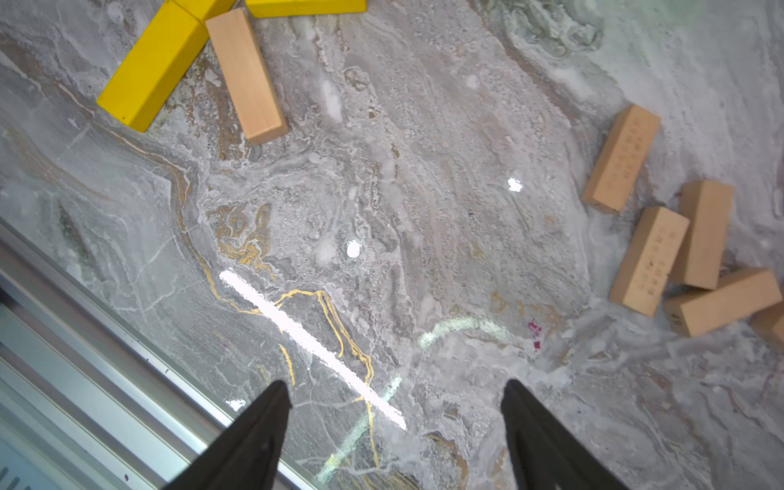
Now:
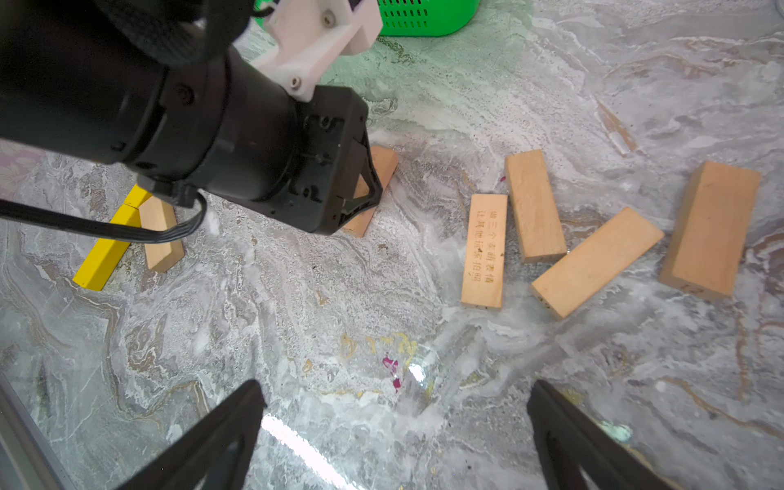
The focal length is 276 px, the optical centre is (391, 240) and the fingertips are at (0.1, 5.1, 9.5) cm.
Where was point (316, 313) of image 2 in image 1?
[468, 263]
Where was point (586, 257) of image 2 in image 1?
[726, 298]
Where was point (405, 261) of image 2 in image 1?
[568, 242]
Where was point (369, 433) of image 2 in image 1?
[506, 376]
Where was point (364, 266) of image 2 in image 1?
[526, 233]
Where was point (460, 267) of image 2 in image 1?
[617, 267]
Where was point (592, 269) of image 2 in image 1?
[726, 309]
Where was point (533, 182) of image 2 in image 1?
[714, 217]
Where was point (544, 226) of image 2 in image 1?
[708, 261]
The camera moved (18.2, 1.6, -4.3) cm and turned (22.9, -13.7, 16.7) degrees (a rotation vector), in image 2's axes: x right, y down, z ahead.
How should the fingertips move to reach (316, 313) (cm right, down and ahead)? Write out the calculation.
Match in image 1: (468, 263)
Lens distortion: small
With the camera's turn undone = (468, 263) rotated by (-22.9, 13.7, -16.7) degrees = (582, 352)
Shift in x = 582 − 316 = 266 px
Pixels from centre = 582 − 391 = 191 px
Depth = (focal length × move right − pixels from centre × move ahead) / shift = (276 × 18.2 − 191 × (-4.3)) / 266 = (5023.2 − (-821.3)) / 266 = 5844.5 / 266 = 22.0 cm
Right of the camera ≈ -6.1 cm
Down from the camera ≈ 5.5 cm
Offset = (right, down, depth) − fingertips = (-6.1, 5.5, 22.0) − (0.1, 5.1, 9.5) = (-6.2, 0.4, 12.5) cm
Between the fingers? no
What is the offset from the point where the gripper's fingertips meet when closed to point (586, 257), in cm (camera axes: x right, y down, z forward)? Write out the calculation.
Match in image 1: (726, 298)
Lens distortion: small
With the camera's turn undone = (726, 298) rotated by (-22.9, 13.7, -16.7) degrees = (1063, 304)
Shift in x = 1063 − 586 = 477 px
Pixels from centre = 1063 − 391 = 672 px
Depth = (focal length × move right − pixels from centre × move ahead) / shift = (276 × 18.2 − 672 × (-4.3)) / 477 = (5023.2 − (-2889.6)) / 477 = 7912.8 / 477 = 16.6 cm
Right of the camera = (x − centre x) × depth / focal length = (586 − 391) × 16.6 / 276 = 11.7 cm
Down from the camera = (y − centre y) × depth / focal length = (257 − 240) × 16.6 / 276 = 1.0 cm
Offset = (right, down, depth) − fingertips = (11.7, 1.0, 16.6) − (0.1, 5.1, 9.5) = (11.6, -4.1, 7.1) cm
Between the fingers? no
